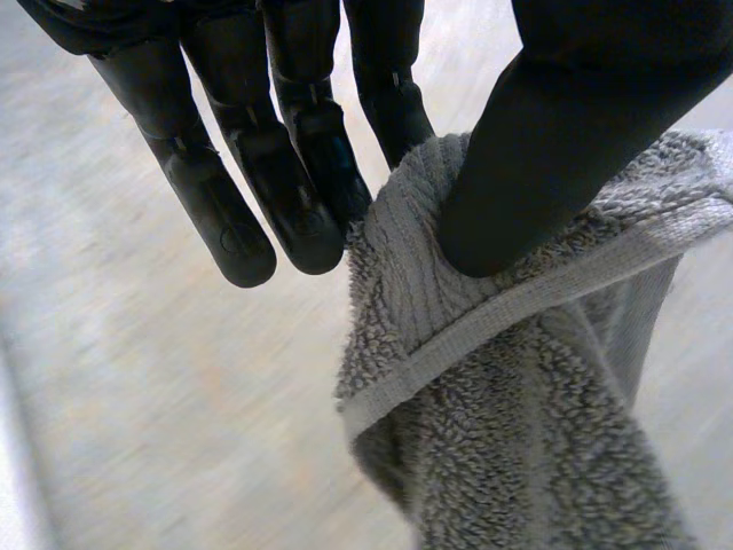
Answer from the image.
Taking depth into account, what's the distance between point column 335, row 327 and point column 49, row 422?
~35.5cm
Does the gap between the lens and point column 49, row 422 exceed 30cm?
yes
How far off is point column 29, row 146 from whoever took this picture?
~70.1cm
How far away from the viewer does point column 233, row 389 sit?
~53.4cm
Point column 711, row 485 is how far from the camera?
~47.1cm
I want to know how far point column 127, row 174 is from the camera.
~67.0cm
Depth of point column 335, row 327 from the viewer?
~56.0cm
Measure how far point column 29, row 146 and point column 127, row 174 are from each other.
~18.4cm
